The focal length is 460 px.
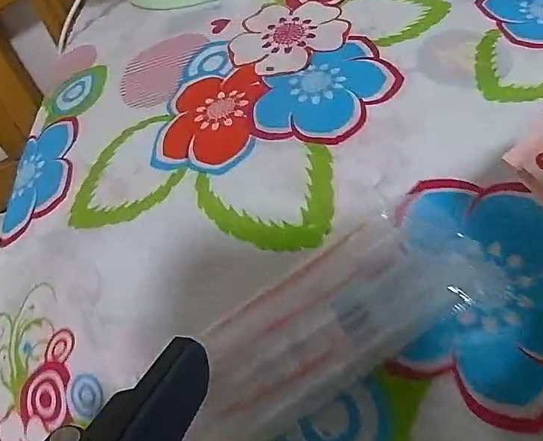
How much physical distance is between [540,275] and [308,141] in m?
0.109

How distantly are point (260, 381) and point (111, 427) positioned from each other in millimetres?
63

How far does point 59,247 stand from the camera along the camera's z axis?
201 millimetres

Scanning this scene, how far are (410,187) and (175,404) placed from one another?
0.115 metres

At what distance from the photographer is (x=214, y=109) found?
0.222 metres

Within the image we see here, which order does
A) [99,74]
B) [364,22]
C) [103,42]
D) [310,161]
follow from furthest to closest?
1. [103,42]
2. [99,74]
3. [364,22]
4. [310,161]

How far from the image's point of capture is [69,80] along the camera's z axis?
28.7 centimetres

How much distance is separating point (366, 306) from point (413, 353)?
0.83 inches

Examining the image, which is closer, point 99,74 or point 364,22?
point 364,22

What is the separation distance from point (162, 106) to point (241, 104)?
4.8 centimetres

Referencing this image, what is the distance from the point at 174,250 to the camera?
18.1 centimetres

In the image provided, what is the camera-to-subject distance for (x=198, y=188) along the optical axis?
196 mm

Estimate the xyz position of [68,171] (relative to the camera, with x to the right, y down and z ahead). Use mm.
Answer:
(-111, -25, 230)

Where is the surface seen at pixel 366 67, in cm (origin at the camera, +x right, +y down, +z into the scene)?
(4.4, -7.5, 21.3)

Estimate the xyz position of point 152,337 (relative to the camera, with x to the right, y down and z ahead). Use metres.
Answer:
(-0.045, 0.042, 0.162)

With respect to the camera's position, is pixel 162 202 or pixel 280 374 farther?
pixel 162 202

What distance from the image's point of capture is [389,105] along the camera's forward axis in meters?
0.194

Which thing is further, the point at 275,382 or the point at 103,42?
the point at 103,42

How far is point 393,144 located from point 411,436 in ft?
0.373

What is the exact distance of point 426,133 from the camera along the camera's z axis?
0.180 meters

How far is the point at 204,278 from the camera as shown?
17.0 cm

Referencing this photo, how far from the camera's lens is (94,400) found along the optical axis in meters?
0.154

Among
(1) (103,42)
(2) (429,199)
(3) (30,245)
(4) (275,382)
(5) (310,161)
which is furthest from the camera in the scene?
(1) (103,42)
